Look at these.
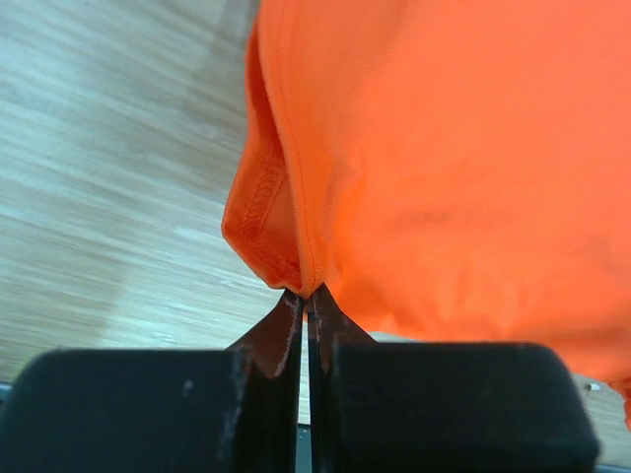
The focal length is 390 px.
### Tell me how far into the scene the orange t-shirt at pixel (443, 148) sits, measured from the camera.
around 0.202 m

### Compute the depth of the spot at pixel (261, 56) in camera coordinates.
around 0.154 m

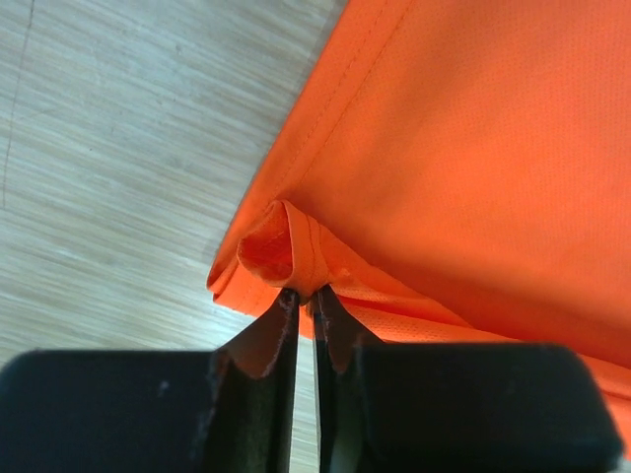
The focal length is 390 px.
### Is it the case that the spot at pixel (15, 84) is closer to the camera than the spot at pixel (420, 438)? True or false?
false

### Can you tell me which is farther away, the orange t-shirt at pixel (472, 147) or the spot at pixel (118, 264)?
the spot at pixel (118, 264)

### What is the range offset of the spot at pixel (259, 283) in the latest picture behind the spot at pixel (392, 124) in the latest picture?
around 0.032 m

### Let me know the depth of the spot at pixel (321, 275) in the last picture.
around 0.150 m

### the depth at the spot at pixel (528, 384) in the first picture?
around 0.032 m

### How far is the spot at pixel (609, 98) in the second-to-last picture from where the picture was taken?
around 0.205 m

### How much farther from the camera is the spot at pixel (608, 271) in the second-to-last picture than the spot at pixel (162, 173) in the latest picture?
0.109 m

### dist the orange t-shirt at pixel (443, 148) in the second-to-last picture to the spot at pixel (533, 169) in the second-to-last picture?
around 0.059 m

